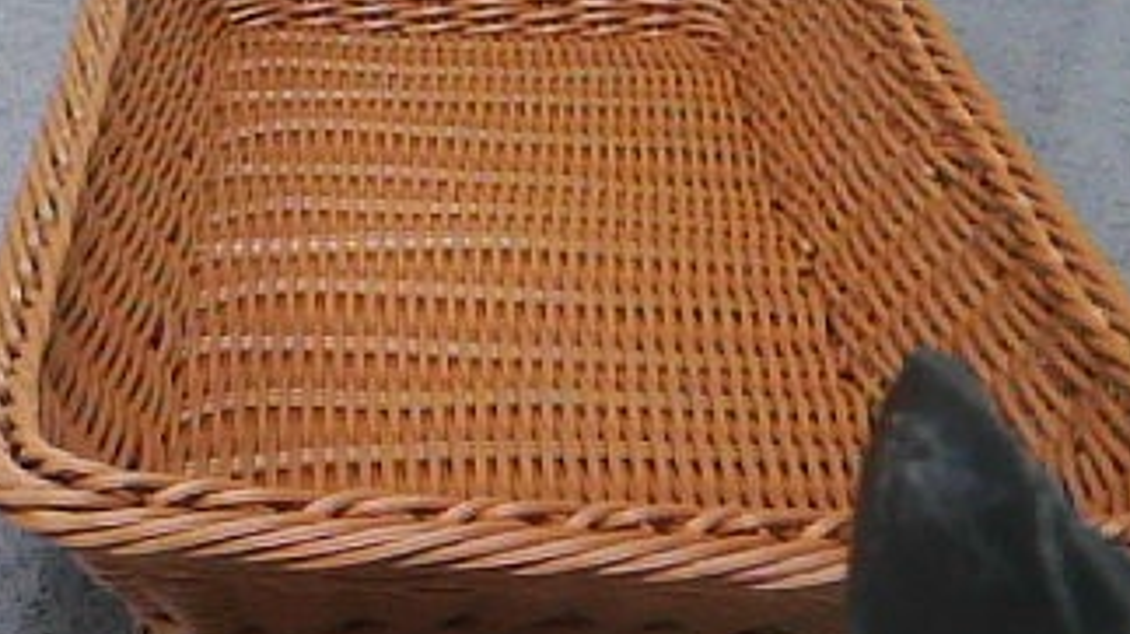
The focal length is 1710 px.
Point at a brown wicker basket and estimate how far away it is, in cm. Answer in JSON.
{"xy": [498, 218], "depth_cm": 48.9}
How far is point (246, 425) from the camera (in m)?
0.40
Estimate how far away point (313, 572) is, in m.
0.30
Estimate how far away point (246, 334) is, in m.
0.43
